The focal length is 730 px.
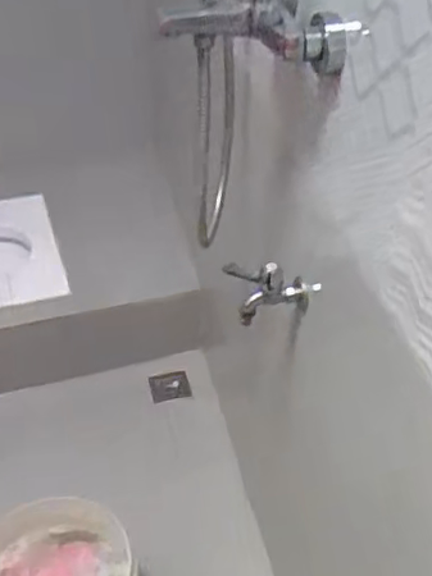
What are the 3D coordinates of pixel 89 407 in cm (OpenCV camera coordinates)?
(-28.2, 26.8, 165.9)

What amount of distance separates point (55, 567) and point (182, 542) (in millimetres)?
293

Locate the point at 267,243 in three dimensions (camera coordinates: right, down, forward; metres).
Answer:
(0.086, -0.074, 1.212)

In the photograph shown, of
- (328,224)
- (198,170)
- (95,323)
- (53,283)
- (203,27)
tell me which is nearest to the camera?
(203,27)

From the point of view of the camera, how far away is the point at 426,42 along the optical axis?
0.557 m

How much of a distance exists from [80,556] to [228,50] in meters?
0.868

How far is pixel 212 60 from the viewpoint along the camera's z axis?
846 millimetres

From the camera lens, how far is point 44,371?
5.498ft

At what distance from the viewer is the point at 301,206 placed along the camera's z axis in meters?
1.077

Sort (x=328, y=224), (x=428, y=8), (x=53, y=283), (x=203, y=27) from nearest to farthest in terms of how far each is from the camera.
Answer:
1. (x=428, y=8)
2. (x=203, y=27)
3. (x=328, y=224)
4. (x=53, y=283)

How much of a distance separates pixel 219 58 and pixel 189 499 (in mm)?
990

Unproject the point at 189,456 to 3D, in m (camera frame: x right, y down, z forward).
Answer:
(-0.057, 0.366, 1.595)

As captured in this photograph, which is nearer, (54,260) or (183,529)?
(183,529)

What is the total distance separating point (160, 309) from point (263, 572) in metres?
0.604

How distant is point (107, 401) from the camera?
1669 mm

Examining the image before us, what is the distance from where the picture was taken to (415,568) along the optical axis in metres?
1.620

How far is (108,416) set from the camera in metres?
1.650

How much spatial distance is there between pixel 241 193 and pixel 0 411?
0.806 meters

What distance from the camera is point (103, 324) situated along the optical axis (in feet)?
5.477

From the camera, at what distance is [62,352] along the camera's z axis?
1.679m

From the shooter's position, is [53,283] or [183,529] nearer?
[183,529]

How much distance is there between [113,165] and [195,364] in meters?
0.511

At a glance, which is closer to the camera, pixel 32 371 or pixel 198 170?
pixel 198 170
